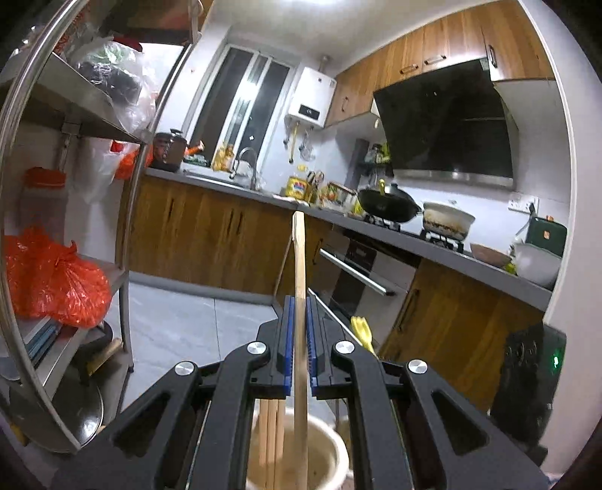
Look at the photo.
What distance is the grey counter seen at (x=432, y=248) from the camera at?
0.560 metres
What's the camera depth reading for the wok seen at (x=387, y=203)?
1.066 metres
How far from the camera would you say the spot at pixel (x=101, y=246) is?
0.964 metres
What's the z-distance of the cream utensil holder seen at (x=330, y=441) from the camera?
0.120 metres
